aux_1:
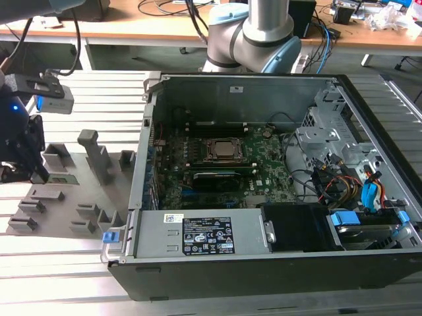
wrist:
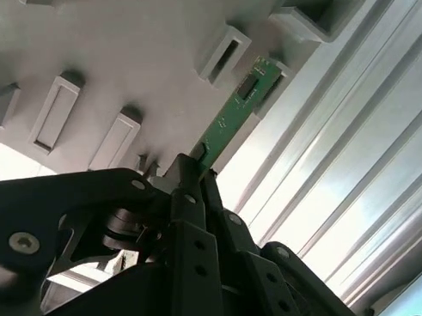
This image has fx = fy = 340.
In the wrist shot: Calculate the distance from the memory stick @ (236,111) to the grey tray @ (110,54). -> 114 mm
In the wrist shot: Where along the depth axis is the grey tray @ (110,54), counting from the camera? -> 227 mm
